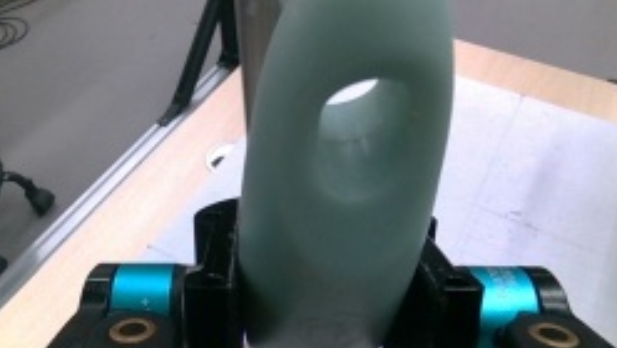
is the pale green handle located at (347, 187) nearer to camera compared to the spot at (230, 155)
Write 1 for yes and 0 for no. 1
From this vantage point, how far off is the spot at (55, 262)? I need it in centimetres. 50.1 centimetres
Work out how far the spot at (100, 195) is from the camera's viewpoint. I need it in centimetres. 133.8 centimetres
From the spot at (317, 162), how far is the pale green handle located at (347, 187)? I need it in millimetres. 6 millimetres
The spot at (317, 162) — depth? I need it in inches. 3.0 inches
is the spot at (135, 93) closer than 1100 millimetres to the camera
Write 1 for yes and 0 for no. 0
